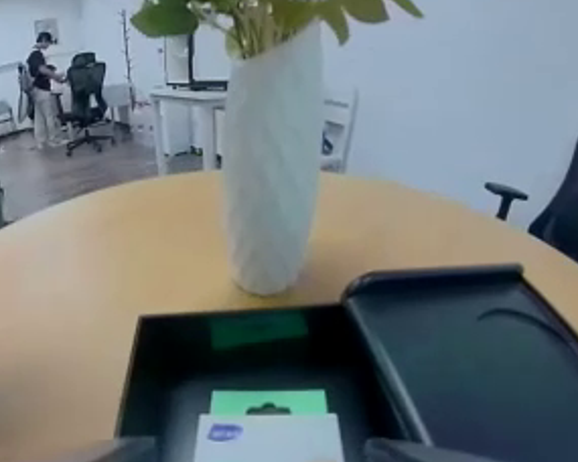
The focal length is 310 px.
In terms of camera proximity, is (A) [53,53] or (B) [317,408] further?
(A) [53,53]

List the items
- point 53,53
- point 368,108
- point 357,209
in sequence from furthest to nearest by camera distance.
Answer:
point 53,53 > point 368,108 > point 357,209

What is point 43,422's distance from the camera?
127 mm

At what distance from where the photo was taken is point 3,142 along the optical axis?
3625mm

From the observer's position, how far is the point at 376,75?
5.465 feet

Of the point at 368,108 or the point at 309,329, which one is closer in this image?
the point at 309,329

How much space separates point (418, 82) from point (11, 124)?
5384 millimetres

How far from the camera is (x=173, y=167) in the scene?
2.791 m

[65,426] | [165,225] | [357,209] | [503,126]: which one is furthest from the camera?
[503,126]

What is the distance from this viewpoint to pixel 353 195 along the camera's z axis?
49.3 cm

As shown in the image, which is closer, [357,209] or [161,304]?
[161,304]

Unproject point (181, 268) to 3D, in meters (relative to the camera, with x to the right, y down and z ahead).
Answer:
(-0.103, 0.034, 0.282)

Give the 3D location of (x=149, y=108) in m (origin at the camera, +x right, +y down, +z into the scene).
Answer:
(-1.567, -1.470, 3.296)

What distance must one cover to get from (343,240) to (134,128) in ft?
13.513

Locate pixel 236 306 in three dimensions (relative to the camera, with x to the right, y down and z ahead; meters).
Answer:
(-0.043, 0.062, 0.242)

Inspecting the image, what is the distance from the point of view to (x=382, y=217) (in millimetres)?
425

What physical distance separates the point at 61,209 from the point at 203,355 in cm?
36.5

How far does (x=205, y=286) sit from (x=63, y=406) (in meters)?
0.150

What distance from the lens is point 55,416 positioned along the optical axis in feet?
0.437

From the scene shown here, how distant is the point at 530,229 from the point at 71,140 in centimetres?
440.5

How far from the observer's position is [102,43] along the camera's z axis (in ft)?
12.853

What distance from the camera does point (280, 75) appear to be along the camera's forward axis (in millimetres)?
180

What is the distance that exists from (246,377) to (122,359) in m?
0.091
